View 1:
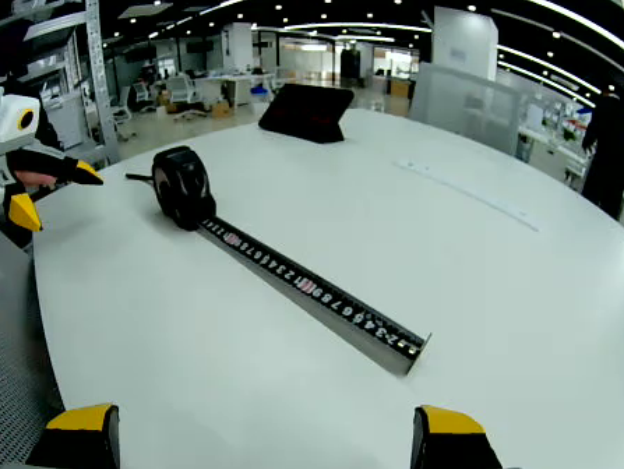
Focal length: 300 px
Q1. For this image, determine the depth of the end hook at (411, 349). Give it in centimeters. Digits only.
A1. 17.7

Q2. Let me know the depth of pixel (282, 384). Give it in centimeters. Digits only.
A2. 16.2

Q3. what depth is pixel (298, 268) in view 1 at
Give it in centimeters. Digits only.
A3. 23.9

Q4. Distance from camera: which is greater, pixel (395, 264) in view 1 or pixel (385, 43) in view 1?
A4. pixel (385, 43) in view 1

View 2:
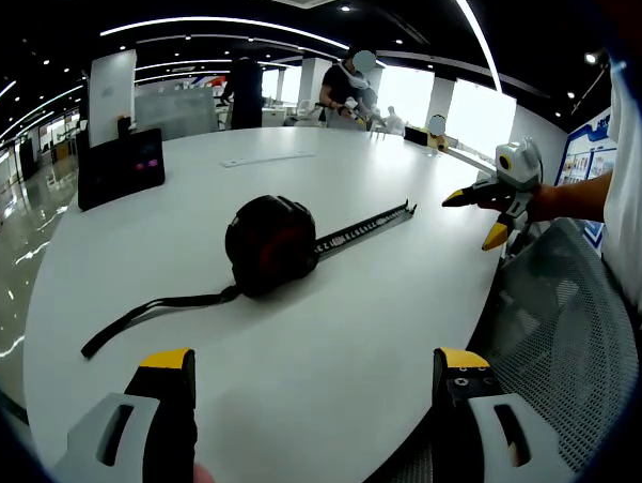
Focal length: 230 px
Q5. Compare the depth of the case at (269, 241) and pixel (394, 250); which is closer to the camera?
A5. case at (269, 241)

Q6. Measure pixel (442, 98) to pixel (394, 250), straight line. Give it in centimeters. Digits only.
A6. 590.7

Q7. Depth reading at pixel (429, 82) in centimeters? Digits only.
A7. 411.5

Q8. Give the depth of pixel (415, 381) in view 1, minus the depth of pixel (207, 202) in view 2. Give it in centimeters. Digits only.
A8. -18.3

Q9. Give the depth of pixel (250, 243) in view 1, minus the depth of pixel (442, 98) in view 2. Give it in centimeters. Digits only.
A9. -384.4

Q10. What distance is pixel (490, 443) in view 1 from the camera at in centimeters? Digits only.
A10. 12.6

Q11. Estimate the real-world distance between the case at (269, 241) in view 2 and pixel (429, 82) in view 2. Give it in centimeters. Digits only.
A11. 623.6

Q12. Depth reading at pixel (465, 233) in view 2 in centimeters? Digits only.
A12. 39.4

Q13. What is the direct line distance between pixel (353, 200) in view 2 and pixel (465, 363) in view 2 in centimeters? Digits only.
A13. 38.2

